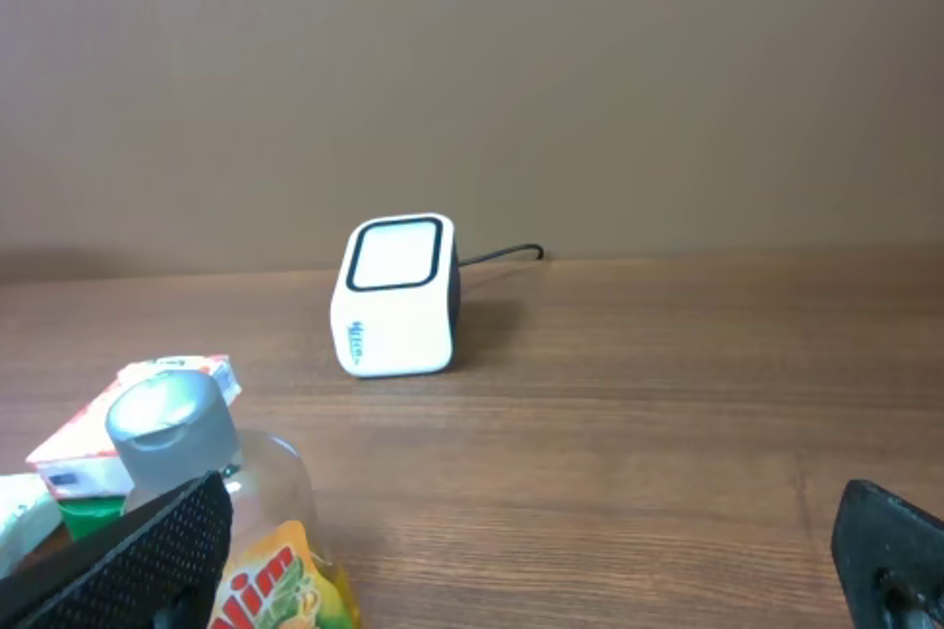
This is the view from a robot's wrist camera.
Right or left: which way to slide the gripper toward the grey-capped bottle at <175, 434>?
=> left
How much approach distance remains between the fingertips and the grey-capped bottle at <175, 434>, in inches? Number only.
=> 2.6
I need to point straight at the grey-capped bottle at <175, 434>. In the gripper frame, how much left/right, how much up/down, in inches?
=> left: 3.9 and down: 1.6
